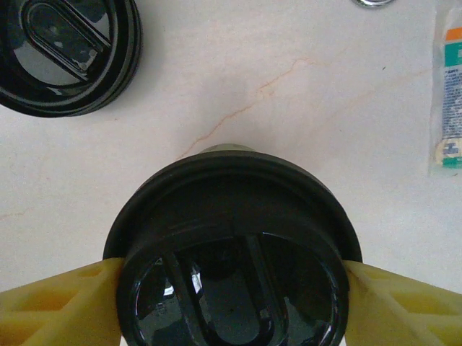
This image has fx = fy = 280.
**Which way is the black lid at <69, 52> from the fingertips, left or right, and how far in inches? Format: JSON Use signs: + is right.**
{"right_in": -3.5}

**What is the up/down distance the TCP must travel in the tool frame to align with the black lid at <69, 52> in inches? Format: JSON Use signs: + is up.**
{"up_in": 2.5}

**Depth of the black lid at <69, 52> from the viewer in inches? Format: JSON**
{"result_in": 6.0}

